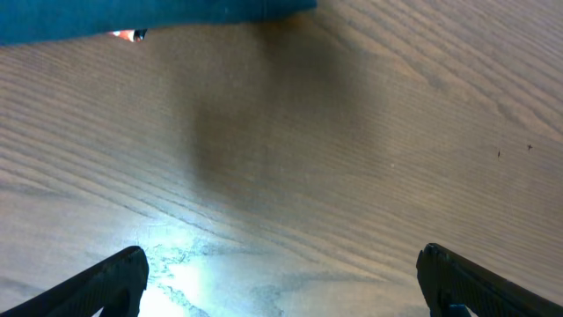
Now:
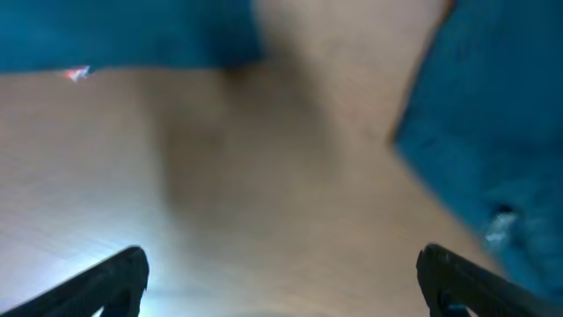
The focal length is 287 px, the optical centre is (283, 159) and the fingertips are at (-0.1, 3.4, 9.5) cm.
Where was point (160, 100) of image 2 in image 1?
[205, 59]
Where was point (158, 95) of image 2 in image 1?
[203, 54]
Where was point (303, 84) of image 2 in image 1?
[354, 32]
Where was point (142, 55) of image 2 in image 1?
[184, 11]
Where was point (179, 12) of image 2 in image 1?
out of view
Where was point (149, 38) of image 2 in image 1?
out of view
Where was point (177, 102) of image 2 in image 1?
[221, 61]
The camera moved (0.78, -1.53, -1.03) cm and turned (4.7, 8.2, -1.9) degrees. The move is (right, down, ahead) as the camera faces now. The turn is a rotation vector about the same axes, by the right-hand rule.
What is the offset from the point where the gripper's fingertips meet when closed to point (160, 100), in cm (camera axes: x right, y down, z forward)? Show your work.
Same point in image 1: (205, 59)
Lens distortion: small
Corrected for the turn = (205, 59) rotated by (-4.7, -8.2, 1.9) degrees = (165, 77)
Shift in y = 77 − 100 = -23 px
Pixels from centre = 77 − 159 = -82 px
Depth = (focal length × move down − pixels from centre × move ahead) ÷ shift = (287 × (-1.53) − (-82) × (-1.03)) ÷ (-23) = (-439.11 − 84.46) ÷ (-23) = -523.57 ÷ (-23) = 22.8 cm
Right of the camera = (x − centre x) × depth ÷ focal length = (160 − 283) × 22.8 ÷ 287 = -9.8 cm
Down from the camera = (y − centre y) × depth ÷ focal length = (100 − 159) × 22.8 ÷ 287 = -4.7 cm
Offset = (right, down, depth) − fingertips = (-9.8, -4.7, 22.8) − (-0.1, 3.4, 9.5) = (-9.7, -8.1, 13.3) cm
Would closing now pinch that exact spot? no
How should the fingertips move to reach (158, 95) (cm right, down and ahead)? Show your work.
Same point in image 1: (203, 54)
Lens distortion: small
Corrected for the turn = (203, 54) rotated by (-4.7, -8.2, 1.9) degrees = (163, 72)
Shift in y = 72 − 95 = -23 px
Pixels from centre = 72 − 159 = -87 px
Depth = (focal length × move down − pixels from centre × move ahead) ÷ shift = (287 × (-1.53) − (-87) × (-1.03)) ÷ (-23) = (-439.11 − 89.61) ÷ (-23) = -528.72 ÷ (-23) = 23.0 cm
Right of the camera = (x − centre x) × depth ÷ focal length = (158 − 283) × 23.0 ÷ 287 = -10.0 cm
Down from the camera = (y − centre y) × depth ÷ focal length = (95 − 159) × 23.0 ÷ 287 = -5.1 cm
Offset = (right, down, depth) − fingertips = (-10.0, -5.1, 23.0) − (-0.1, 3.4, 9.5) = (-9.9, -8.5, 13.5) cm
Would closing now pinch that exact spot? no
